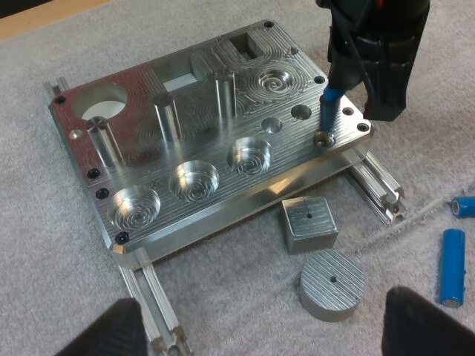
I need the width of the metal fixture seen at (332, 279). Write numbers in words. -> two inches
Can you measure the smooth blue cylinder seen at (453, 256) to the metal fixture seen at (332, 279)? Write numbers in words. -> four inches
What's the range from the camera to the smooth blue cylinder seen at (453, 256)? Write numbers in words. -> fifteen inches
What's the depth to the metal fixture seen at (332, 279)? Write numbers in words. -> fourteen inches
